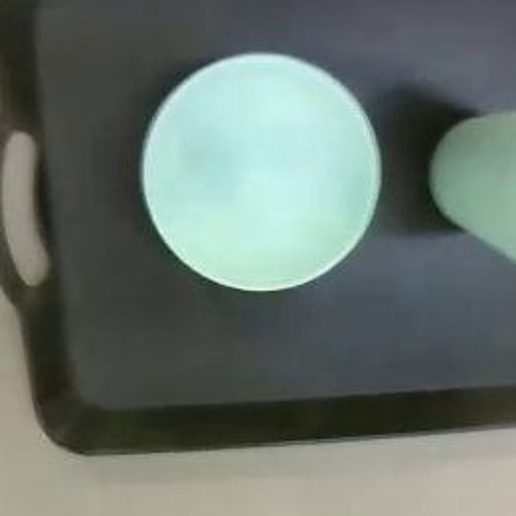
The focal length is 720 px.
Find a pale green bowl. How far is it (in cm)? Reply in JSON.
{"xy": [259, 149], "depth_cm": 38.6}
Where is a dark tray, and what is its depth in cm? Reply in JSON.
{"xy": [424, 337], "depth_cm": 45.2}
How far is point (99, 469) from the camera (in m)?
0.466
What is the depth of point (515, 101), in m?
0.408
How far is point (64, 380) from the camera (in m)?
0.438
